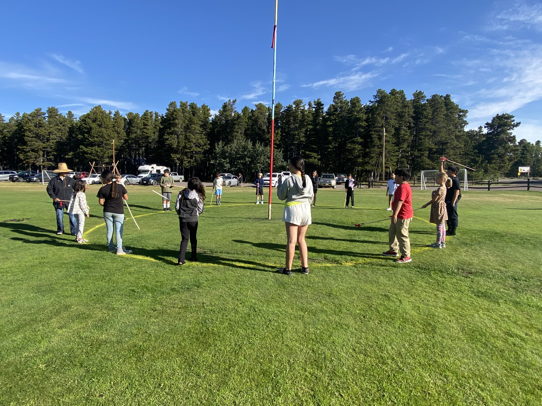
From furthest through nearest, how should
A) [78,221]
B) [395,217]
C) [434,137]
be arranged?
[434,137], [78,221], [395,217]

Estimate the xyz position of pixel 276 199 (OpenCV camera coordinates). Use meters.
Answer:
(0.38, -0.24, 19.52)

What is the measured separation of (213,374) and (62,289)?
3144 millimetres

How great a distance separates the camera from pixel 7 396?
7.82ft

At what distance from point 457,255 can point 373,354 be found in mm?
4550

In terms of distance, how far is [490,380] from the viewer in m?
2.57

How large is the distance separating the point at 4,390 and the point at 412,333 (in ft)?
12.3

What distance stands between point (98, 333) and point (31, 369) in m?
0.64

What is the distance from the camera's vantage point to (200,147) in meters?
61.7

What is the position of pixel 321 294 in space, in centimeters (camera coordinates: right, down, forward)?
(71, 129, 430)

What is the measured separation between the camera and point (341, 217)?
38.5 feet

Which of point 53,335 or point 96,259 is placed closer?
point 53,335

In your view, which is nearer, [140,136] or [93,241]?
[93,241]

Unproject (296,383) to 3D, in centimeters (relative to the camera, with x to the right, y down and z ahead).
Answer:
(21, 150, 253)

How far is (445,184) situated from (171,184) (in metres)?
11.3

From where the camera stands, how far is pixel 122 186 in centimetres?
666

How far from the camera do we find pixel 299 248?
5.16m

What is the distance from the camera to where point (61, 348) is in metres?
3.00

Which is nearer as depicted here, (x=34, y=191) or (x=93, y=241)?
(x=93, y=241)

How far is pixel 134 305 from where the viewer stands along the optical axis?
3957 millimetres

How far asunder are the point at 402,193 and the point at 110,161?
71.6 m

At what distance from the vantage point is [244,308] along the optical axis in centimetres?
387

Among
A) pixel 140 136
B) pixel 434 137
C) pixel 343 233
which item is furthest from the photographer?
pixel 140 136
